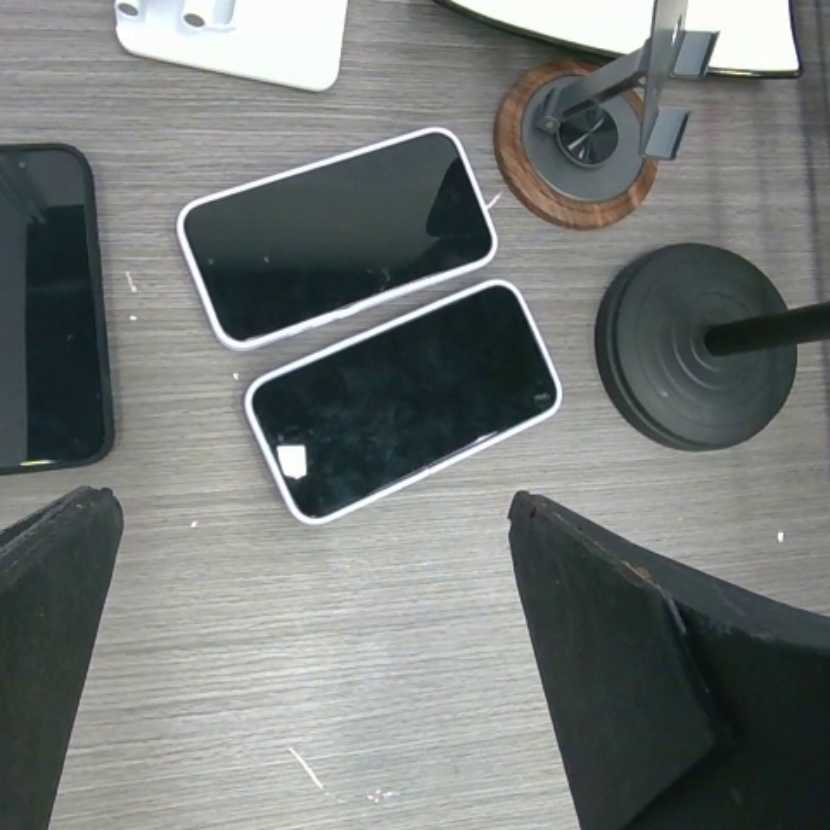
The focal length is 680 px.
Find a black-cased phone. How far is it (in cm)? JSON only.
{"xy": [16, 306], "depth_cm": 30.5}
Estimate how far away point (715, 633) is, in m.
0.073
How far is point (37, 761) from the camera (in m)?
0.107
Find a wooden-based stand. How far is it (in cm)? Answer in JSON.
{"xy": [578, 139], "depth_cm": 35.2}
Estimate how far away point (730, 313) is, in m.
0.351
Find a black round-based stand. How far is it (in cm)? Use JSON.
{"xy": [690, 343], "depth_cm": 34.6}
